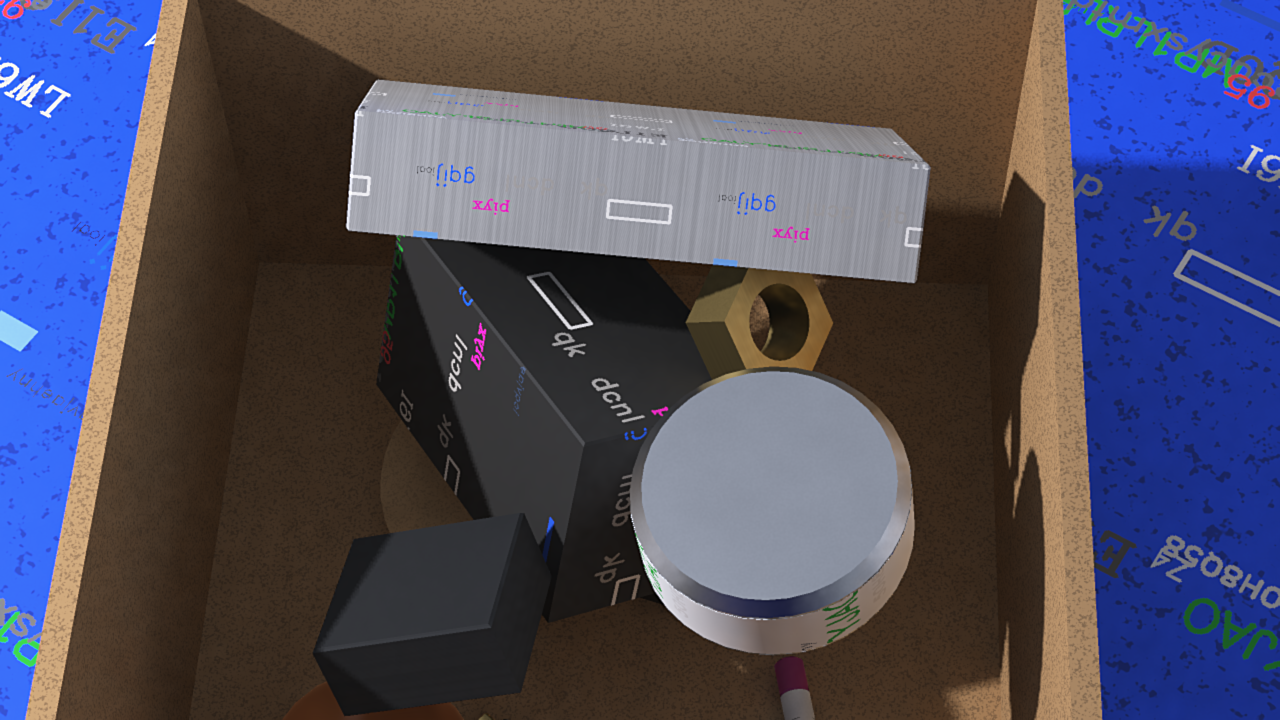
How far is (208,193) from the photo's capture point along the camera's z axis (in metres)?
0.914

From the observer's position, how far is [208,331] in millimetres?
922

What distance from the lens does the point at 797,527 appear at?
77.1cm

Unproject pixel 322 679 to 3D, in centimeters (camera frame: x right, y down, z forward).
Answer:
(-11.2, 11.3, 91.7)

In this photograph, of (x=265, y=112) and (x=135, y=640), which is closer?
(x=135, y=640)

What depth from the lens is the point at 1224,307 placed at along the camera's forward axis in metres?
1.002

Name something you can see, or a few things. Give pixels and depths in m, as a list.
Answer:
- block (434, 615): 0.793 m
- box (539, 393): 0.820 m

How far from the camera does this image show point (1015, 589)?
875 millimetres

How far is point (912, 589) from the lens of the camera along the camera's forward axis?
3.064 ft

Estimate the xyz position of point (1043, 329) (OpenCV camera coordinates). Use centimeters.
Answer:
(12.7, -1.0, 81.9)

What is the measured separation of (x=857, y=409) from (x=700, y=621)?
8.0 cm

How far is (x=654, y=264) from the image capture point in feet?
3.296

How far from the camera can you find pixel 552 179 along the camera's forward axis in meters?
0.800

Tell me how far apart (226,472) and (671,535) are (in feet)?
0.817

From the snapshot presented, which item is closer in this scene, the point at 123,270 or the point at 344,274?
the point at 123,270

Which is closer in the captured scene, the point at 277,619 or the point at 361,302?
the point at 277,619

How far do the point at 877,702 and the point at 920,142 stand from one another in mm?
200

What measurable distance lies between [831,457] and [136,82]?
41.6 centimetres
